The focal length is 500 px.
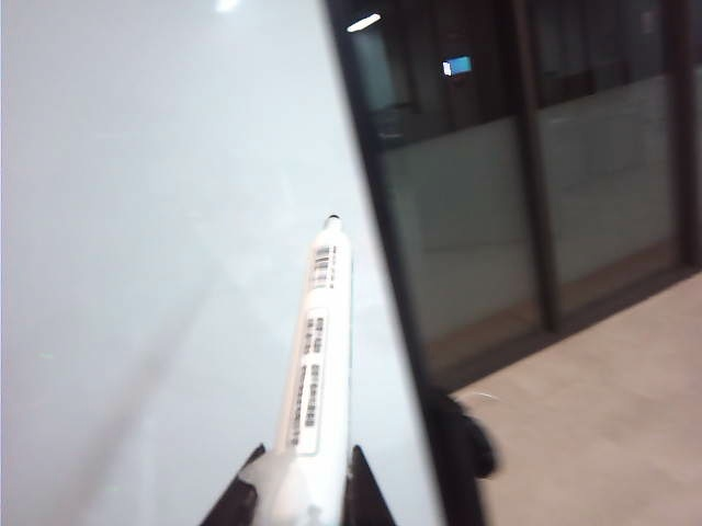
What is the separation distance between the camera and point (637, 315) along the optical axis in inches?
105.67

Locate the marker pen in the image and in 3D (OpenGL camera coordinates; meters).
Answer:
(316, 351), at (-0.010, -0.021, -0.118)

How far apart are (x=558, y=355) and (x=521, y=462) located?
2.577 ft

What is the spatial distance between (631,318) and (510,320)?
2.477 ft

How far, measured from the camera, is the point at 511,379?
7.860 ft

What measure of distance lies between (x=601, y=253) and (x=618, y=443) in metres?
1.089

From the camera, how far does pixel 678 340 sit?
2.392 metres

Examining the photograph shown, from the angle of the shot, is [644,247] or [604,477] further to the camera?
[644,247]

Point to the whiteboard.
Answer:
[144, 219]

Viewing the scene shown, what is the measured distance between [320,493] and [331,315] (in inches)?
2.15

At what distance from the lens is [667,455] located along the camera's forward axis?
69.70 inches

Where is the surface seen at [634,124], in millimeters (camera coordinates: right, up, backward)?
(1416, 701, -2562)

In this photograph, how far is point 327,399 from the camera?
10.6 centimetres

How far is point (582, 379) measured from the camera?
228.2 centimetres

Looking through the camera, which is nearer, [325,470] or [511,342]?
[325,470]

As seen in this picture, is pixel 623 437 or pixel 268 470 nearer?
pixel 268 470

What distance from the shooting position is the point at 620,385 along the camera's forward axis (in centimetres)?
218.5

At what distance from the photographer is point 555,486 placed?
174.4cm

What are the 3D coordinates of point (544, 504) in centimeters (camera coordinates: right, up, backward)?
(62.9, -81.8, -168.4)
